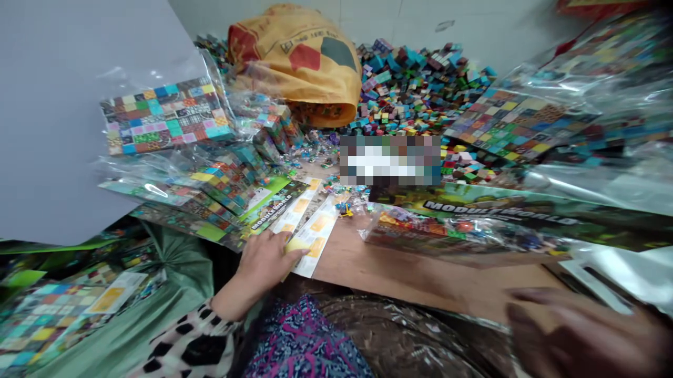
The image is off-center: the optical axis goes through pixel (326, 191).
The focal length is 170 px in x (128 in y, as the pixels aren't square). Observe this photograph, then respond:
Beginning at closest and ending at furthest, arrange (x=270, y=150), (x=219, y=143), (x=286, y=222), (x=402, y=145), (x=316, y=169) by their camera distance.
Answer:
(x=219, y=143) < (x=286, y=222) < (x=270, y=150) < (x=316, y=169) < (x=402, y=145)

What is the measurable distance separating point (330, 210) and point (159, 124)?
14.81 inches

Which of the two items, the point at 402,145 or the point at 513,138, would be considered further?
the point at 402,145

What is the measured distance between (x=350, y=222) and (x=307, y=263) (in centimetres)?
13.5

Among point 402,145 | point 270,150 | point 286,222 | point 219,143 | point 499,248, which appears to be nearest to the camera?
point 499,248

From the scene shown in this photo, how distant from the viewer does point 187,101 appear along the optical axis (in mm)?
291

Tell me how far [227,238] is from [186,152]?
233 mm

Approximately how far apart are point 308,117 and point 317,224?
1.321 feet

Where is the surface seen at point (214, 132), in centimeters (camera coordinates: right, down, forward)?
(-19.6, -13.6, 29.2)

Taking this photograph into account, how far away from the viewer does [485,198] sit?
0.512 feet

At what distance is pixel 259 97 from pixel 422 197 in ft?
1.290

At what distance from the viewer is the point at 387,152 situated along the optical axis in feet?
1.983

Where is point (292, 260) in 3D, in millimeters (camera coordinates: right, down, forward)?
(-59, 155, 282)

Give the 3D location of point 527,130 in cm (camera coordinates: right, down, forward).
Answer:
(44.5, -17.9, 36.9)

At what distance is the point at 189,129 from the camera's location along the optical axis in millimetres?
289

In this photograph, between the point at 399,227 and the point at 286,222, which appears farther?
the point at 286,222

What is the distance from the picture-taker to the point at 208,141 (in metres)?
0.304

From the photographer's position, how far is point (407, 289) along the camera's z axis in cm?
27.3

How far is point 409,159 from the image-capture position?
0.563 meters

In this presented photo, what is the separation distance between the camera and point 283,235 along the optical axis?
12.15 inches

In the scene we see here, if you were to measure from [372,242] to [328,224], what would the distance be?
0.100 metres

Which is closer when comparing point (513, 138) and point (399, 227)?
point (399, 227)

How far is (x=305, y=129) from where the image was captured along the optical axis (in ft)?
1.587
